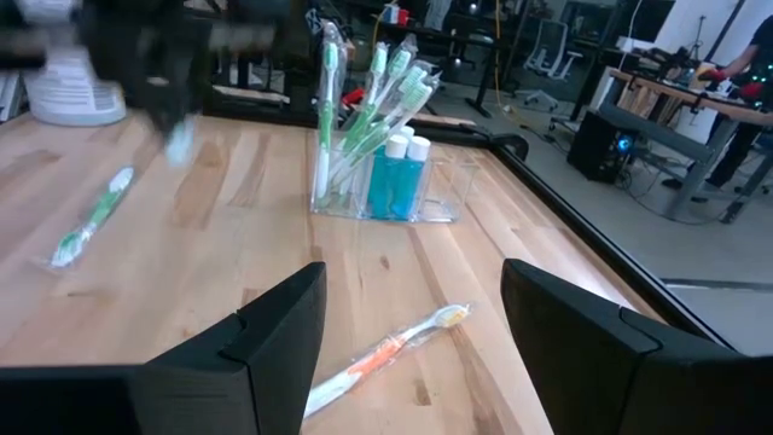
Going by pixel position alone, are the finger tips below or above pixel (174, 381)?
Above
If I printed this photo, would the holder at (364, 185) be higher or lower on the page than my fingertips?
Higher
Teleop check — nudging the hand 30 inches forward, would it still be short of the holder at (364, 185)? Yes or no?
No
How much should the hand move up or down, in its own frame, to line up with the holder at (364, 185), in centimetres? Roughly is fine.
down: 7
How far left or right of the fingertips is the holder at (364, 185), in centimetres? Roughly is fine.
left: 3
